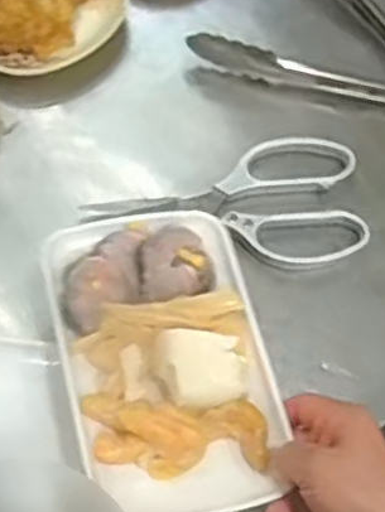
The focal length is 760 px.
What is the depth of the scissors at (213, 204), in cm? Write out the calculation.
Edge pixels: (80, 218), (356, 163)
Real span across the view: about 21.4 cm
Apparent span = sqrt((356 - 80)^2 + (218 - 163)^2) = 281 px
Depth = focal length * real span / apparent span = 760 * 21.4 / 281 = 57.9 cm
